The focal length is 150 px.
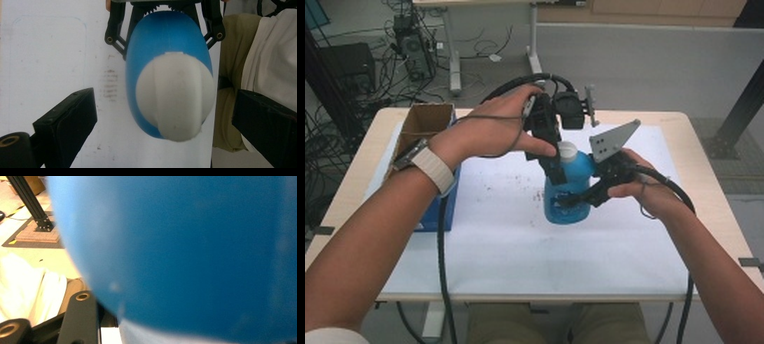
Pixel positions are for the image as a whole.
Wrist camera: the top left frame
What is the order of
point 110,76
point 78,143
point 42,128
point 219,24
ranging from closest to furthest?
point 42,128 → point 78,143 → point 219,24 → point 110,76

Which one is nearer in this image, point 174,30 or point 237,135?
point 174,30

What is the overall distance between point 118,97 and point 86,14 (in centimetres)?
20.2

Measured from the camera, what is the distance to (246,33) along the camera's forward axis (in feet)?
1.276

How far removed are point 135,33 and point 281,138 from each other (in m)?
0.091

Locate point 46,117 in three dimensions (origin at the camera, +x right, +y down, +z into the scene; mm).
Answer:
(-51, 16, 75)

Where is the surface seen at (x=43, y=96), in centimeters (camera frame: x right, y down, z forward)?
(-24.5, 3.0, 35.2)

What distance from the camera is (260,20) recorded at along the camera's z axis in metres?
0.392

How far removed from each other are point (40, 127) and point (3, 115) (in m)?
0.416

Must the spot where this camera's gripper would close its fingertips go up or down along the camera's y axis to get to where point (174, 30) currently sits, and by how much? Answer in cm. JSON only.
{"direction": "up", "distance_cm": 3.3}

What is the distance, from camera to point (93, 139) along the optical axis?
34.8 centimetres

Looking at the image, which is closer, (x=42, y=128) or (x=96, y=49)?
(x=42, y=128)

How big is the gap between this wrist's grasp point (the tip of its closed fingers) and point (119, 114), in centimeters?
25.0

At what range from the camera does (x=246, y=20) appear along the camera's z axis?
0.395 metres

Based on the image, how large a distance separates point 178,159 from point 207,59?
1.065 feet

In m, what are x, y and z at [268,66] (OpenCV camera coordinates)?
(0.273, -0.041, 0.343)

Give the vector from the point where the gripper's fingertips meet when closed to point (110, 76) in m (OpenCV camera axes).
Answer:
(-0.096, -0.026, 0.229)

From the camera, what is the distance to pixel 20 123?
357mm

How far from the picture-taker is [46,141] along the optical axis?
71mm

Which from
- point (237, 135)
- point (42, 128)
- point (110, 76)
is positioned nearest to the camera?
point (42, 128)

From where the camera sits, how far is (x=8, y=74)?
0.355 m

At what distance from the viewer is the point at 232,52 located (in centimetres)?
41.4

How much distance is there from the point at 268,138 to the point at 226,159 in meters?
0.979

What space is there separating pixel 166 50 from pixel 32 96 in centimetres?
40.2

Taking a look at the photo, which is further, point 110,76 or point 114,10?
point 110,76

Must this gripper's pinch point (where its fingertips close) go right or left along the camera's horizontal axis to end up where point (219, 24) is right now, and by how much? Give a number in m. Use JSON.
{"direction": "right", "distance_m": 0.043}

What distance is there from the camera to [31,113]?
35.5cm
